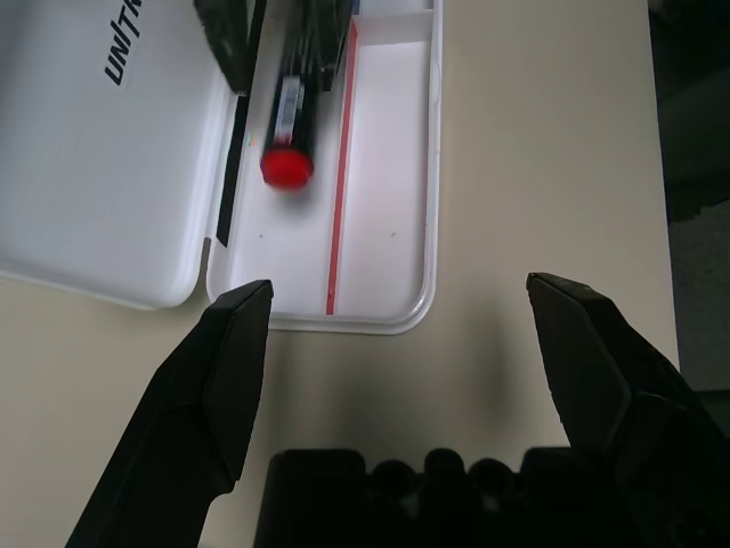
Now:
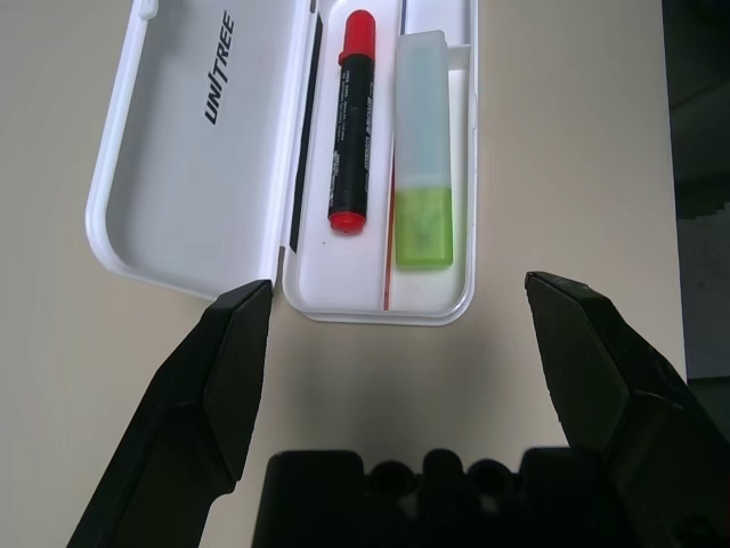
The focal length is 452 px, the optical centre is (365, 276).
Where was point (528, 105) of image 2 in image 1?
[496, 84]
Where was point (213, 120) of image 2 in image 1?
[118, 80]
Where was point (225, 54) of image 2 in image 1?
[136, 2]
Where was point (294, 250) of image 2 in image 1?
[224, 243]
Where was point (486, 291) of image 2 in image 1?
[447, 294]
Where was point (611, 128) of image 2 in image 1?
[587, 112]
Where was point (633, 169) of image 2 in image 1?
[611, 157]
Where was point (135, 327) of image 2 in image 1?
[28, 334]
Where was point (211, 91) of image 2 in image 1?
[115, 44]
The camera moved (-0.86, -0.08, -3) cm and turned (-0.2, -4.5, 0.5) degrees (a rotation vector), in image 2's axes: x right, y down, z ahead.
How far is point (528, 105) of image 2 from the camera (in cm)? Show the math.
In image 1: (496, 84)
Lens distortion: small
Without the rotation = (496, 84) rotated by (0.2, 4.5, -0.5) degrees = (534, 76)
Parallax in y = 76 − 105 = -29 px
Pixels from centre = 76 − 276 = -200 px
Depth = (focal length × move down − pixels from centre × move ahead) ÷ parallax = (452 × (-0.08) − (-200) × (-3)) ÷ (-29) = (-36.16 − 600) ÷ (-29) = -636.16 ÷ (-29) = 21.9 cm
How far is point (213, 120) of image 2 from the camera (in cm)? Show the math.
In image 1: (118, 80)
Lens distortion: small
Without the rotation = (118, 80) rotated by (0.2, 4.5, -0.5) degrees = (160, 88)
Parallax in x = 160 − 213 = -53 px
Pixels from centre = 160 − 365 = -205 px
Depth = (focal length × move right − pixels from centre × move ahead) ÷ parallax = (452 × (-0.86) − (-205) × (-3)) ÷ (-53) = (-388.72 − 615) ÷ (-53) = -1003.72 ÷ (-53) = 18.9 cm
